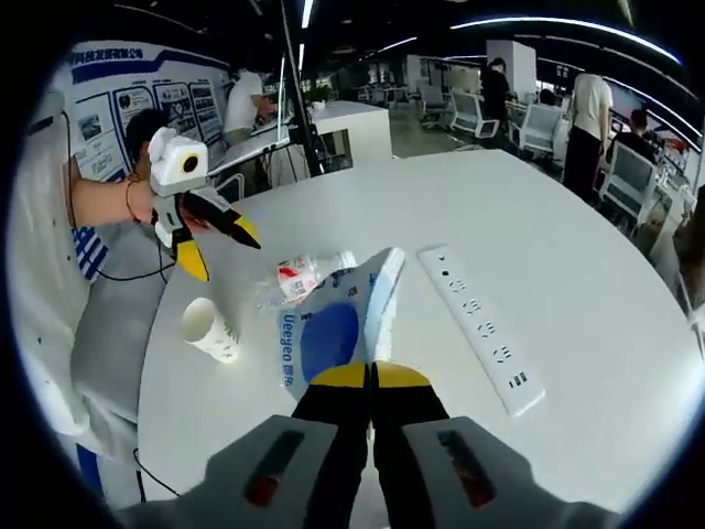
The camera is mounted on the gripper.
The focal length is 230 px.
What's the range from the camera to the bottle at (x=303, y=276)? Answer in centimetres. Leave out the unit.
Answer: 32.1
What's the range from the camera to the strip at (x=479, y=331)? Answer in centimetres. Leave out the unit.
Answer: 27.2
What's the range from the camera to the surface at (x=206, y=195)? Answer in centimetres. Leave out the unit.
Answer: 25.5
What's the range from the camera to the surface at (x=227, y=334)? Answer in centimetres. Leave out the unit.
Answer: 25.7
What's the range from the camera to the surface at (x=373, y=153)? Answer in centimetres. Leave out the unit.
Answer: 203.6
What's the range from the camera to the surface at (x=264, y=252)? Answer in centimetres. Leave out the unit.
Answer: 45.1
